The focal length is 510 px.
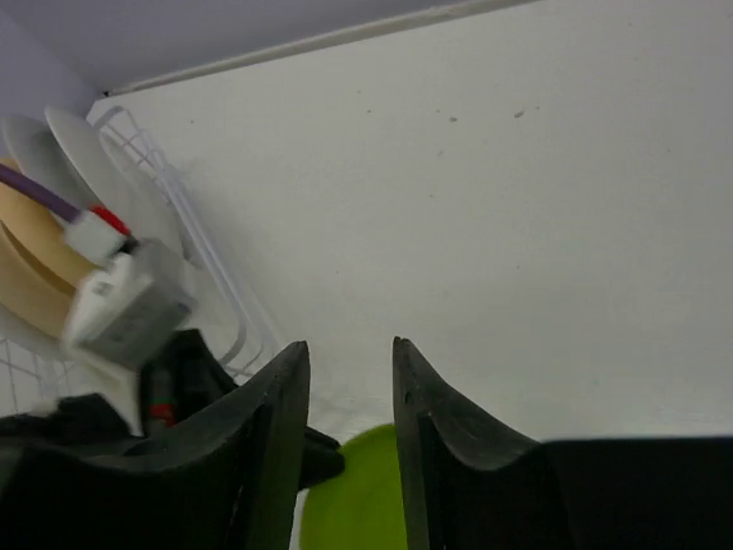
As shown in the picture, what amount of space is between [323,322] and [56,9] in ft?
2.190

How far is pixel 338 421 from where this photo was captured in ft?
1.421

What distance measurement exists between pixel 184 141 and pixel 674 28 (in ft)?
1.939

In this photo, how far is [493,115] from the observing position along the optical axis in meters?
0.505

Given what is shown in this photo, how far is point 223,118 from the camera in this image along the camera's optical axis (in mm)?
692

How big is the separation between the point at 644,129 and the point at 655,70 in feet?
0.214

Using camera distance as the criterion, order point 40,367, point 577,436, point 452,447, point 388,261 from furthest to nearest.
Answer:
point 40,367 → point 388,261 → point 577,436 → point 452,447

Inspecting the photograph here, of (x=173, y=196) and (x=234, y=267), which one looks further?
(x=173, y=196)

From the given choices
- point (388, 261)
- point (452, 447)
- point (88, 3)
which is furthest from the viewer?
point (88, 3)

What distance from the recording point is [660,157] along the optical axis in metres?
0.416

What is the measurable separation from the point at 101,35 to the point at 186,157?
0.951 ft

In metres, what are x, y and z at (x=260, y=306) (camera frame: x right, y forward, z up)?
(-0.110, 0.523, -0.033)

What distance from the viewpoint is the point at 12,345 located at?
67.5 cm

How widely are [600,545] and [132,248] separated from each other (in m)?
0.212

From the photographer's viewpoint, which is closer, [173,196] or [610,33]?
[610,33]

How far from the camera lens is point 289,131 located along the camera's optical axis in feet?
2.039

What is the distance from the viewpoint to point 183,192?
0.657m

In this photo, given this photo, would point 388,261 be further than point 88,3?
No

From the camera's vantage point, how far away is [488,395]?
1.275ft

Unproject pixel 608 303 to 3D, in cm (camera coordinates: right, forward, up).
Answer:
(18.4, 38.2, -2.2)

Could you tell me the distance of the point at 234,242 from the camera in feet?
1.898

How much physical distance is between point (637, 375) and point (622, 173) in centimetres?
17.3

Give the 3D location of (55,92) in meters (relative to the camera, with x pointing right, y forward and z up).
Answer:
(-0.503, 0.816, 0.295)
